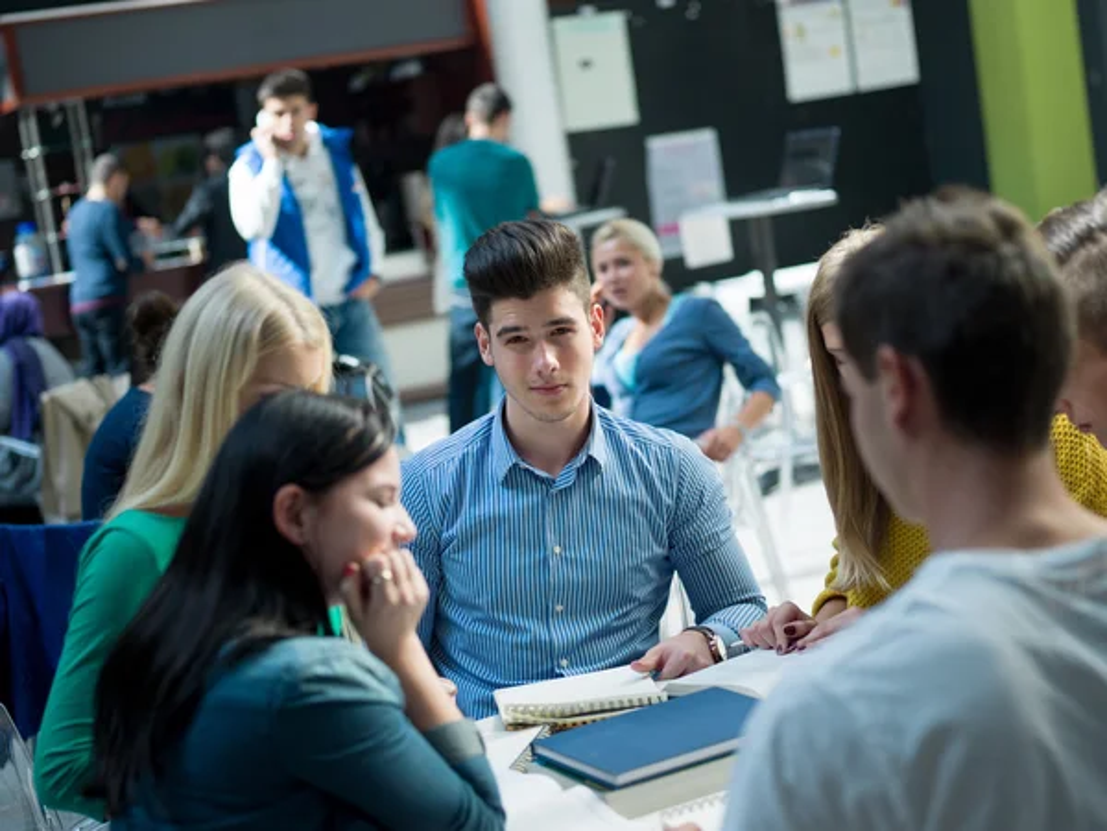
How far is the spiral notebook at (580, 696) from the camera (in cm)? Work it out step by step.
Edges: (498, 713), (664, 682)
Real size ≈ 21.2 cm
Apparent size = √((664 − 498)² + (713 − 682)²) = 169 px
Focal length ≈ 1590 px
Distance = focal length × real size / apparent size = 1590 × 21.2 / 169 = 199.5 cm
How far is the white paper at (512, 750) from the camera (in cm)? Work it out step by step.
Edges: (484, 738), (536, 738)
Real size ≈ 6.3 cm
Apparent size = 536 − 484 = 52 px
Distance = focal length × real size / apparent size = 1590 × 6.3 / 52 = 192.6 cm
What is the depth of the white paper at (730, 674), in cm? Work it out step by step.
Edges: (664, 690), (798, 653)
Real size ≈ 18.2 cm
Apparent size = √((798 − 664)² + (690 − 653)²) = 139 px
Distance = focal length × real size / apparent size = 1590 × 18.2 / 139 = 208.2 cm
